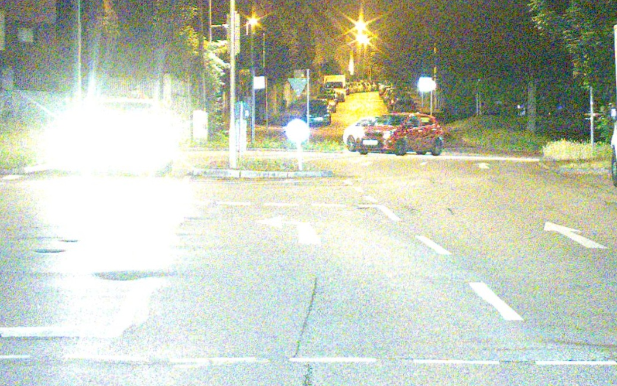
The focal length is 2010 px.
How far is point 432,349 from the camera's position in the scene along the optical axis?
41.7 ft

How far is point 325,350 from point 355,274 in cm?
544

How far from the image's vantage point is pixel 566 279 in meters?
17.9

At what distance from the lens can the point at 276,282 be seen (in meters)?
17.2

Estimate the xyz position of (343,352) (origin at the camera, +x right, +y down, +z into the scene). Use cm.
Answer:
(22, 99, 1255)

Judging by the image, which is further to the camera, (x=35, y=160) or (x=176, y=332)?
(x=35, y=160)

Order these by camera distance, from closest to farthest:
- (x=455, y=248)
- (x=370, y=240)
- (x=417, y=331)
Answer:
(x=417, y=331)
(x=455, y=248)
(x=370, y=240)

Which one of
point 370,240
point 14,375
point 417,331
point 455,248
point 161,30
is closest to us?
point 14,375

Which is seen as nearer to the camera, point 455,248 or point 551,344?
point 551,344

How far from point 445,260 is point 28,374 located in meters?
8.62

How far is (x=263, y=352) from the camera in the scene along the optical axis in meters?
12.5

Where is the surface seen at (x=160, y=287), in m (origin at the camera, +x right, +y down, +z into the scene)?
(-1.20, 0.77, 16.46)

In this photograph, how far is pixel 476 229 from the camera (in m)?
24.8

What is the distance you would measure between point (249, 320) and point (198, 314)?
2.07 ft

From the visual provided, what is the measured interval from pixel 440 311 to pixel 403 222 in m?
10.7

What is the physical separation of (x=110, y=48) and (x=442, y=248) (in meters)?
51.6

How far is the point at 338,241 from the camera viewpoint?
21.7 meters

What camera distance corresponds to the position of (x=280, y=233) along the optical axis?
75.8 feet

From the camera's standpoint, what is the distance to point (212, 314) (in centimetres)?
1482

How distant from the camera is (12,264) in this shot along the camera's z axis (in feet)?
60.8

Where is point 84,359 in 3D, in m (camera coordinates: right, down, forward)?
(-1.32, 0.97, 11.93)

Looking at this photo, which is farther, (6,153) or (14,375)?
(6,153)

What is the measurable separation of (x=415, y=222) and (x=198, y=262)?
7.29 metres
